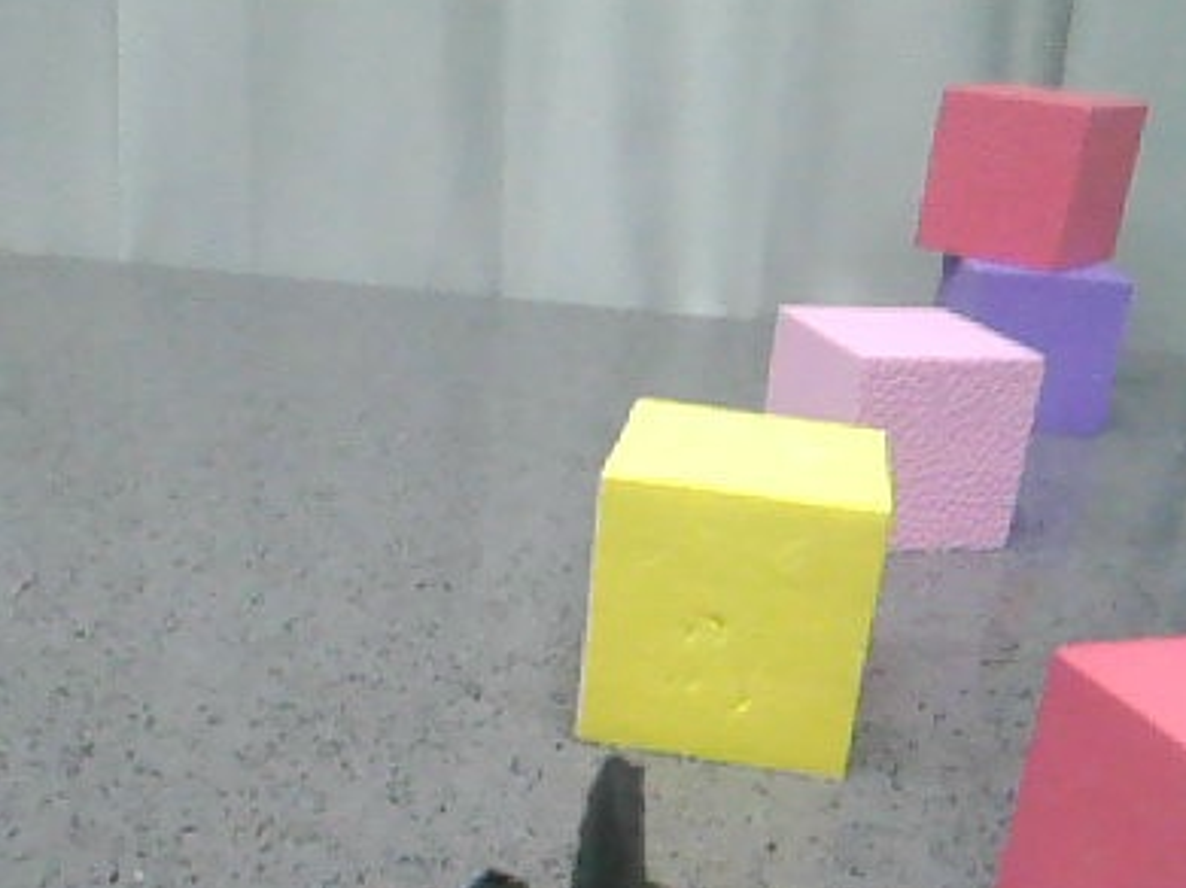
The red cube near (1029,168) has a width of 3.1 in.
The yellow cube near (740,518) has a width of 2.3 in.
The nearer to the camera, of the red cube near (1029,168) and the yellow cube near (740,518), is the yellow cube.
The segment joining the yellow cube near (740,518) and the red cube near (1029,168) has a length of 13.1 in.
